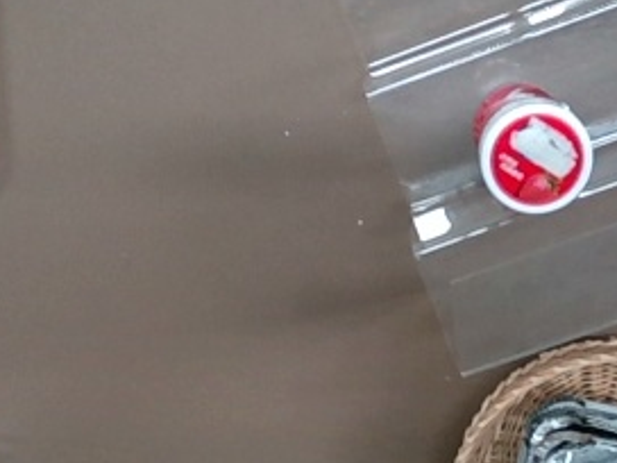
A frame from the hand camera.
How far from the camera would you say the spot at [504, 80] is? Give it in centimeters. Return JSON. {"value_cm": 55.3}
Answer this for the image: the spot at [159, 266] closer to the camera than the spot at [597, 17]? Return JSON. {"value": false}
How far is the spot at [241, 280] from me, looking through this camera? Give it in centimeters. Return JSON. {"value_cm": 62.7}
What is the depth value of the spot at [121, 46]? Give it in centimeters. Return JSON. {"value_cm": 59.0}
